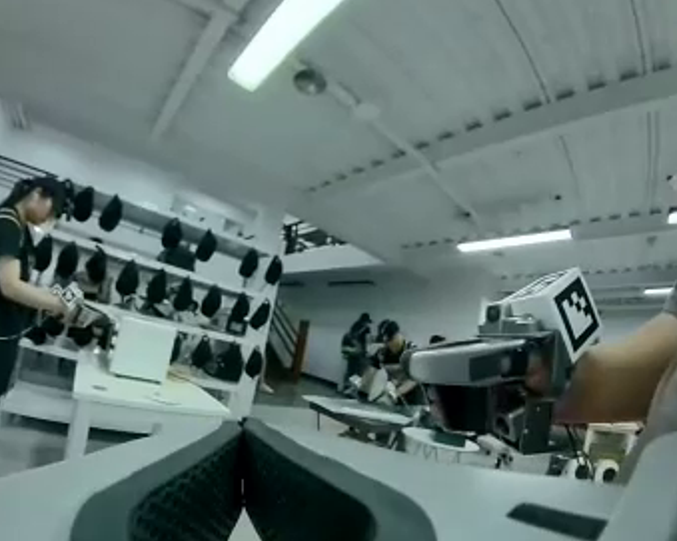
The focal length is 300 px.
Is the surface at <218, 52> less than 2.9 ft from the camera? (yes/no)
no
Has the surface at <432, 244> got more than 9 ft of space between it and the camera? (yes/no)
yes
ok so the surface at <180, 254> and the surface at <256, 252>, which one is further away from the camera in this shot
surface at <256, 252>
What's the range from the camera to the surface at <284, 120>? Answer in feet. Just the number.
8.2
